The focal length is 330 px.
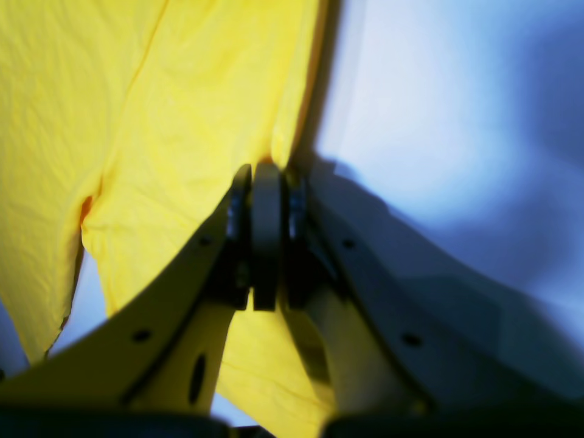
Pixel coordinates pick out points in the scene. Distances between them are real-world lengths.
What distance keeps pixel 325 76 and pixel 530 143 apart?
57 mm

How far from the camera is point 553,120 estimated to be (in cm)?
7.6

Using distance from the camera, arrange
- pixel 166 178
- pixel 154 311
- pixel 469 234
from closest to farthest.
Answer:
pixel 154 311 → pixel 469 234 → pixel 166 178

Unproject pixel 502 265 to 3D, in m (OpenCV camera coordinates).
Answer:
(0.054, 0.012, 0.089)

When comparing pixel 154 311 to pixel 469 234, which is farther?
pixel 469 234

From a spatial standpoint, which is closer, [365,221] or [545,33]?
[545,33]

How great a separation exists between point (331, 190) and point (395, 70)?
37 millimetres

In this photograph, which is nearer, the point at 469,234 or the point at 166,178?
the point at 469,234

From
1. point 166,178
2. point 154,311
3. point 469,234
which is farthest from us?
point 166,178

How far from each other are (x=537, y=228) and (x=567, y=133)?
0.073 ft

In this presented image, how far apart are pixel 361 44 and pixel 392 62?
0.011 m

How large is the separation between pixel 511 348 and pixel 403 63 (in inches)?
3.21

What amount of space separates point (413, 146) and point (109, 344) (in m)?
0.086

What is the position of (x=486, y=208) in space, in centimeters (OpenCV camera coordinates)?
(4.9, -0.3, 8.8)

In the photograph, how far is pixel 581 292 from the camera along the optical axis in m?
0.080

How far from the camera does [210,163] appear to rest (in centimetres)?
13.2

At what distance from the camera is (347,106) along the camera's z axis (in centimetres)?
10.3

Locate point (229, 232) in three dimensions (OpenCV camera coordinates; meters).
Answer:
(-0.016, 0.003, 0.086)

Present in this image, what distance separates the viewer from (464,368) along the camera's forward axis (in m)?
0.054

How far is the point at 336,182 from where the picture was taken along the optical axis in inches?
4.06

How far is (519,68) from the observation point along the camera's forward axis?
77 mm

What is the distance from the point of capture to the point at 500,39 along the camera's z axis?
78 mm

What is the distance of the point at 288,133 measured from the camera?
0.104m
